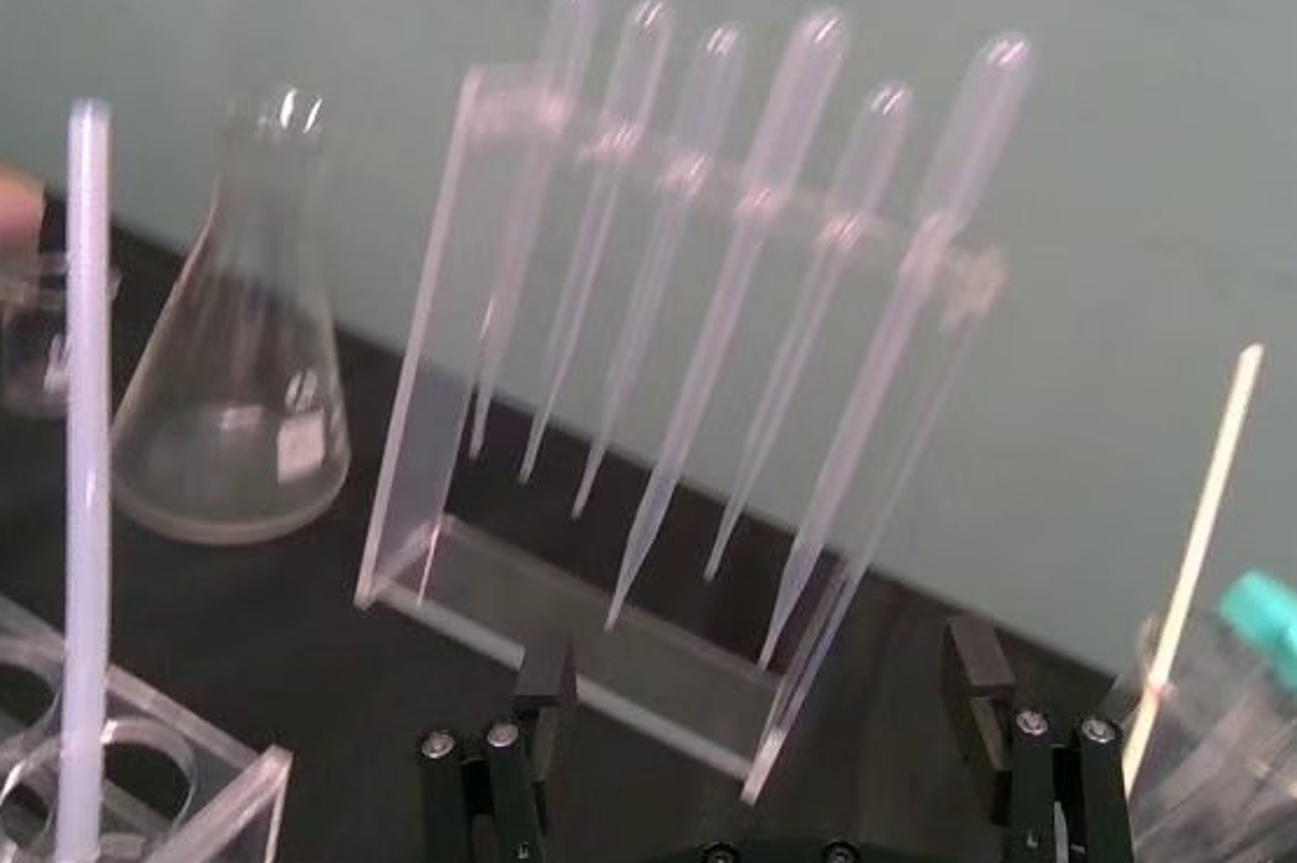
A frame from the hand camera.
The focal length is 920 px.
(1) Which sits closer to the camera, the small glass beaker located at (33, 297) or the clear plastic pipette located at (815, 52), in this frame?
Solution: The clear plastic pipette
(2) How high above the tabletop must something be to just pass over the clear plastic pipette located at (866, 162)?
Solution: About 8.5 inches
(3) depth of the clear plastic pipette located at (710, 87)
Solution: About 9.6 inches
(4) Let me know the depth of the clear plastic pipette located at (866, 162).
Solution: About 9.4 inches
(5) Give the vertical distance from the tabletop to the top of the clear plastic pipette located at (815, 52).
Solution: About 9.0 inches
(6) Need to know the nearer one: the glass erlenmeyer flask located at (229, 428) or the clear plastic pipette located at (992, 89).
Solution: The clear plastic pipette
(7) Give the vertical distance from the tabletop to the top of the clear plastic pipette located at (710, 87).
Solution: About 8.5 inches
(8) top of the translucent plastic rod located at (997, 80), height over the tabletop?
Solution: About 9.3 inches
